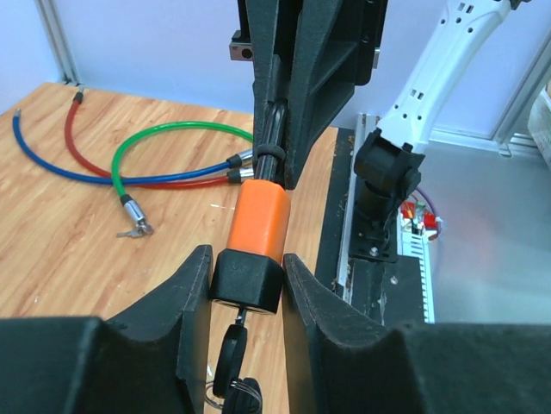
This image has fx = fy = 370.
Prompt: The point at (55, 28) and the point at (360, 305): which one is nearer to the camera?
Response: The point at (360, 305)

Prompt: Between the black-headed key at (233, 348) and the point at (188, 250), which is at greater depth?
Response: The point at (188, 250)

Prompt: How far does the camera sit from the point at (85, 184)? [millimetres]
Response: 626 mm

Prompt: Compute the depth of the point at (163, 131) in camera coordinates. [millimetres]
Response: 754 mm

